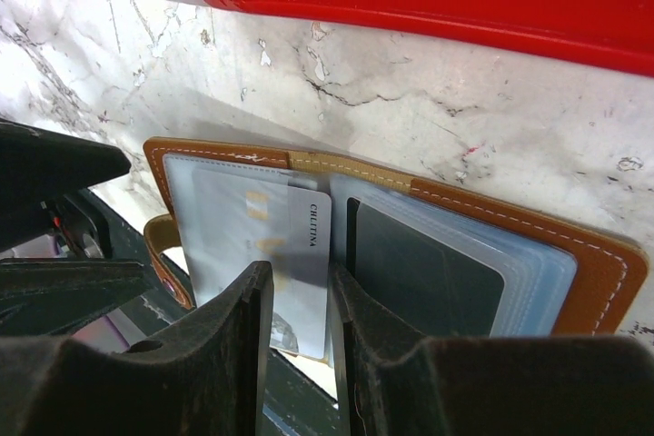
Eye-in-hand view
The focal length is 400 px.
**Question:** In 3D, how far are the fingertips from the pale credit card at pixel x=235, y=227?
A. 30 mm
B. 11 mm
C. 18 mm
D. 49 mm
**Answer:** A. 30 mm

